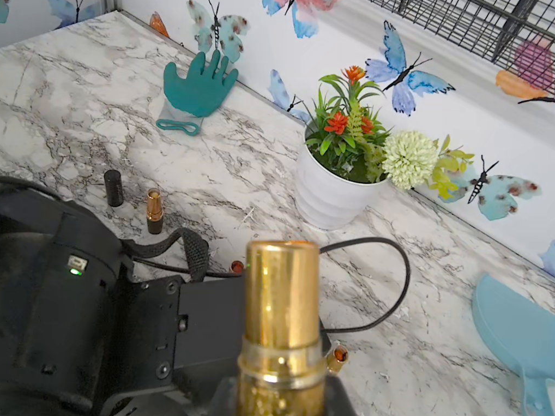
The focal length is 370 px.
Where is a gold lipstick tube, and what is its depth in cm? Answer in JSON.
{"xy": [269, 382], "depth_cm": 7.0}
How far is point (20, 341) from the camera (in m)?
0.121
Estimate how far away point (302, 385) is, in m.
0.072
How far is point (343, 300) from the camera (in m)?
0.467
